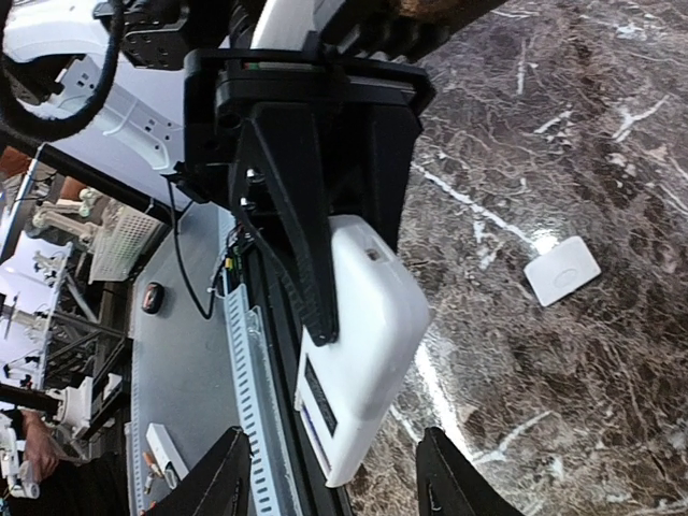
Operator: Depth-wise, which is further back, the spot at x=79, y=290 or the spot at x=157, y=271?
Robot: It would be the spot at x=79, y=290.
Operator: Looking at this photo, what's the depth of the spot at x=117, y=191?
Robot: Its depth is about 68.2 cm.
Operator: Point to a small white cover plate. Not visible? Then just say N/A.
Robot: x=561, y=271
